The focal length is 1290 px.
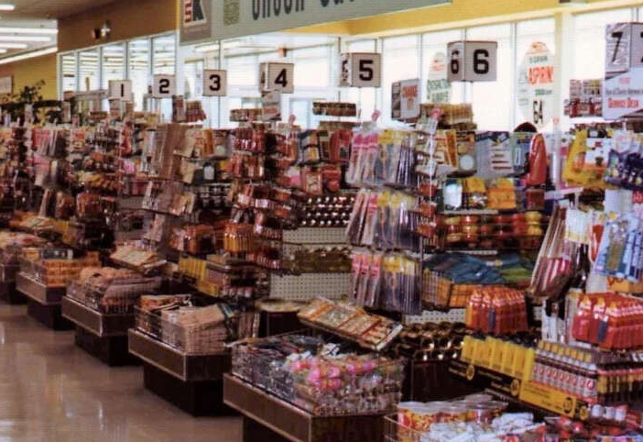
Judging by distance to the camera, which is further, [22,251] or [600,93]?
[22,251]

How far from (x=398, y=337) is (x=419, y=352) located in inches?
5.1

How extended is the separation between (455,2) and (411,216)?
36.7 ft

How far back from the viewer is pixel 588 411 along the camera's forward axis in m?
4.44

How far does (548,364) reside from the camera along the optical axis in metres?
4.69

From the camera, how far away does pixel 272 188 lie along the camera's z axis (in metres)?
7.84

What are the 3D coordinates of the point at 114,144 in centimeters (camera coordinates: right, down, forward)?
(-182, -67, 1120)

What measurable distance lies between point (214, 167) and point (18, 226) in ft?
17.0

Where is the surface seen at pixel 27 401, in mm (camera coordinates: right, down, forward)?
(-1789, 1097, 7828)

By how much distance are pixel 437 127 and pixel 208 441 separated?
7.10 feet

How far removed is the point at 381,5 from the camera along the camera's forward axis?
227 inches

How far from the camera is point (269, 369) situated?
6357 mm

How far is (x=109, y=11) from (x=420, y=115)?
16.2 meters

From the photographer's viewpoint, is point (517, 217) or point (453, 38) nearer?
point (517, 217)

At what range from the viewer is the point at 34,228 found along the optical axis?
1263 cm

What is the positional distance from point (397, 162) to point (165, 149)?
143 inches

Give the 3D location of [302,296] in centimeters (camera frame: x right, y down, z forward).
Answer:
(-11, 46, 779)

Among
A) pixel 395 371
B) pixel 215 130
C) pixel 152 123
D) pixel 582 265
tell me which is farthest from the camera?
pixel 152 123

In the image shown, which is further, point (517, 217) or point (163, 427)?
point (163, 427)

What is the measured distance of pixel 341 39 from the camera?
20.2 meters

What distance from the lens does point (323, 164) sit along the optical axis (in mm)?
7396

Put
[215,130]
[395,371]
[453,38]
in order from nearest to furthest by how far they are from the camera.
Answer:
[395,371] → [215,130] → [453,38]

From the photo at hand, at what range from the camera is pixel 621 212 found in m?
4.63
